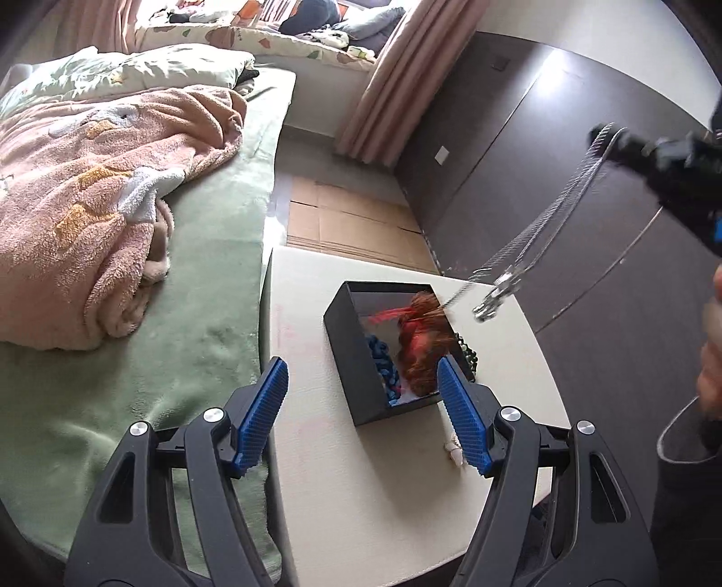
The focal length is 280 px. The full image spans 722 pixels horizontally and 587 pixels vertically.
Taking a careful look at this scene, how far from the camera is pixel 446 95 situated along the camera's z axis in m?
1.304

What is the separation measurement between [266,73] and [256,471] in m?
1.385

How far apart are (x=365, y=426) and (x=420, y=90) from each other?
1699mm

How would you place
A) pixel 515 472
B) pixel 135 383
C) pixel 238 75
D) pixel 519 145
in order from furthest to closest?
pixel 519 145, pixel 238 75, pixel 135 383, pixel 515 472

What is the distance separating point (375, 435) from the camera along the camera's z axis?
22.4cm

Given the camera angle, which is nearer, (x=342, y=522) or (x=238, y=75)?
(x=342, y=522)

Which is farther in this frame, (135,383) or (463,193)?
(463,193)

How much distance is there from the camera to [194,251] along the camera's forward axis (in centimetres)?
26.5

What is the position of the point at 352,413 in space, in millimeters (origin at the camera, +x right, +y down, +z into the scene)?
(-8, 110, 228)

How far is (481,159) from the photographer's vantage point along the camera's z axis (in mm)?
1057

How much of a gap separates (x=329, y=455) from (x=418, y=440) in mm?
91

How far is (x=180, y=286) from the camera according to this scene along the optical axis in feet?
0.766

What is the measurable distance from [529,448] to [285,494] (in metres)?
0.184

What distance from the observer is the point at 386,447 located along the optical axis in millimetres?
220

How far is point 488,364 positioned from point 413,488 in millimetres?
207

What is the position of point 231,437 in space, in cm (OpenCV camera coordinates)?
(-3.7, 4.3, 6.6)

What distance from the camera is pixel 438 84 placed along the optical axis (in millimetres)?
1272

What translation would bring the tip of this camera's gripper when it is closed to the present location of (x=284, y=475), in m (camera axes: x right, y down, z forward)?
(-0.058, 0.106, 0.040)

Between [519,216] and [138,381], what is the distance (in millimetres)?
1090

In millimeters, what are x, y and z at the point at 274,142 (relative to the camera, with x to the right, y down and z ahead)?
(-192, -326, 532)

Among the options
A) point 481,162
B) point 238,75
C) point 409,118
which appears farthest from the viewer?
point 409,118

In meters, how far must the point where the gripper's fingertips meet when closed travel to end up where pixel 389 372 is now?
0.135

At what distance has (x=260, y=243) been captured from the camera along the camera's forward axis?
0.323 meters

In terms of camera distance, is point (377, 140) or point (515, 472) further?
point (377, 140)

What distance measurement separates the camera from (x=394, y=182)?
1.713 meters

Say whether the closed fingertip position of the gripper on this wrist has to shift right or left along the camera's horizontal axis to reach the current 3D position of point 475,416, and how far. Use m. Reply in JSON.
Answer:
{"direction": "right", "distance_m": 0.036}

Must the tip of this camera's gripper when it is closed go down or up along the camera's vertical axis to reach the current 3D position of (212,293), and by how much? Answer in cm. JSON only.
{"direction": "up", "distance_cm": 3.1}
